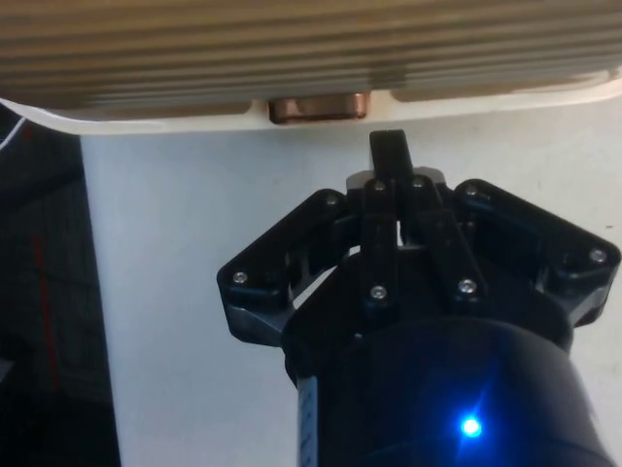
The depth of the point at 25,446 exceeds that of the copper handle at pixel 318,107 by 1344 mm.
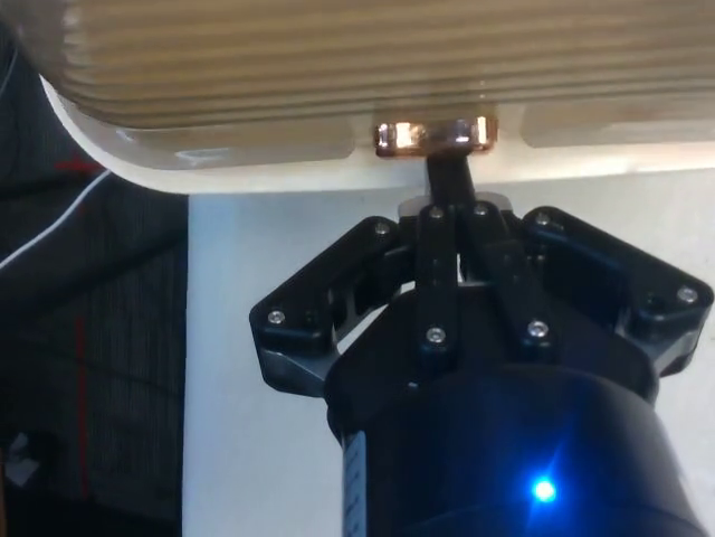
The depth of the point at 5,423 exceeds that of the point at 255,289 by 1078 mm.
